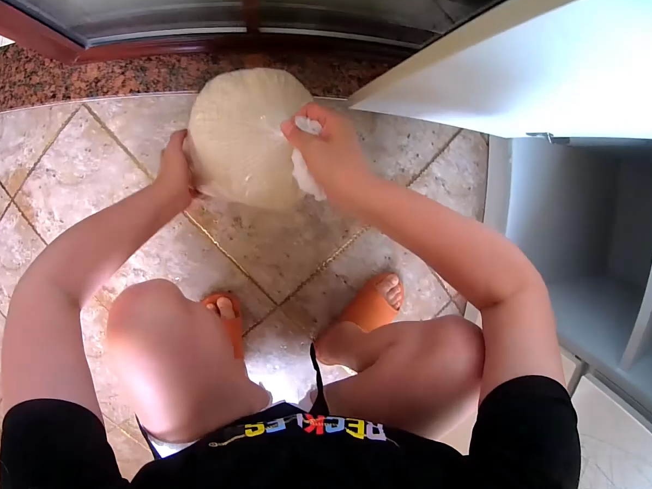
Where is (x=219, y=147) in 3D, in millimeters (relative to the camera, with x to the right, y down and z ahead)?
(-124, -115, 371)

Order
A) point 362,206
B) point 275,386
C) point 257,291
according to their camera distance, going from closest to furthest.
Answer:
point 362,206 → point 257,291 → point 275,386

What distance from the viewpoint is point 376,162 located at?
66.4 cm

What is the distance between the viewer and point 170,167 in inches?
15.24

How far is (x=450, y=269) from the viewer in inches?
12.86

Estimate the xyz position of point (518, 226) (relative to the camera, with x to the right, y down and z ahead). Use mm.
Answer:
(407, -26, 619)

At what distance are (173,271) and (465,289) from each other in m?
0.546

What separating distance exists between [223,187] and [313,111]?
150 mm

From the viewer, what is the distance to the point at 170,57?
1.705ft

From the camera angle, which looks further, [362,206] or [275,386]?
[275,386]

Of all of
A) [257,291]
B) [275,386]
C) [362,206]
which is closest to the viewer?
[362,206]

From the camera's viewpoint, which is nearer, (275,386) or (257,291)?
(257,291)

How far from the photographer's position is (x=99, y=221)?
0.298 meters

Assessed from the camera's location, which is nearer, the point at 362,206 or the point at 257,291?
the point at 362,206

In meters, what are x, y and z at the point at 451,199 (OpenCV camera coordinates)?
(0.290, -0.094, 0.727)

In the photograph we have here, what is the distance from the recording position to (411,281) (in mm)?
748

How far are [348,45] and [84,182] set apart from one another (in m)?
0.607

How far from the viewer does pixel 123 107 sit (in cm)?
53.2

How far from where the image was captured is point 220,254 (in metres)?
0.643

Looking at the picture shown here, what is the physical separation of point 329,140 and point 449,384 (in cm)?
26.2

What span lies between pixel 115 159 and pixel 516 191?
80.8 cm

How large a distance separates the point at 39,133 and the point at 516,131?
3.079ft

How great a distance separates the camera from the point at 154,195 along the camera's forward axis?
0.358 m
